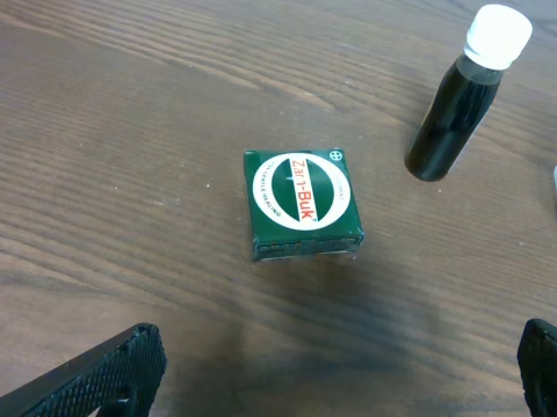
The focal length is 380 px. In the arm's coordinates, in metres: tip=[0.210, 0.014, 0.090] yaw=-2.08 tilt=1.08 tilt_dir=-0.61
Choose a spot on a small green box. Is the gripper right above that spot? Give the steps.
Small green box: at (304, 218)
Spot straight below the gripper: (289, 403)
Offset right in the picture ≈ -0.001 m
Offset up in the picture ≈ 0.088 m
Picture right, in the arm's axes = (cos(yaw), sin(yaw)) = (cos(-2.08), sin(-2.08)) = (-0.487, -0.873)
Picture up, in the arm's axes = (-sin(yaw), cos(yaw)) = (0.873, -0.487)
Move = offset right × picture right + offset up × picture up = -0.001 × (-0.487, -0.873) + 0.088 × (0.873, -0.487) = (0.077, -0.042) m
New position = tip + move = (0.210, 0.014) + (0.077, -0.042) = (0.287, -0.028) m
Length of the move = √(0.077² + (-0.042)²) = 0.088 m
Lined up (within 0.02 m)? 0.088 ≥ 0.02, so no
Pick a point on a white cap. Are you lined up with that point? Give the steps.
White cap: at (500, 29)
Spot straight below the gripper: (289, 403)
Offset right in the picture ≈ 0.088 m
Offset up in the picture ≈ 0.161 m
Picture right, in the arm's axes = (cos(yaw), sin(yaw)) = (cos(-2.08), sin(-2.08)) = (-0.487, -0.873)
Picture up, in the arm's axes = (-sin(yaw), cos(yaw)) = (0.873, -0.487)
Move = offset right × picture right + offset up × picture up = 0.088 × (-0.487, -0.873) + 0.161 × (0.873, -0.487) = (0.098, -0.155) m
New position = tip + move = (0.210, 0.014) + (0.098, -0.155) = (0.308, -0.141) m
Length of the move = √(0.098² + (-0.155)²) = 0.183 m
Lined up (within 0.02 m)? 0.183 ≥ 0.02, so no
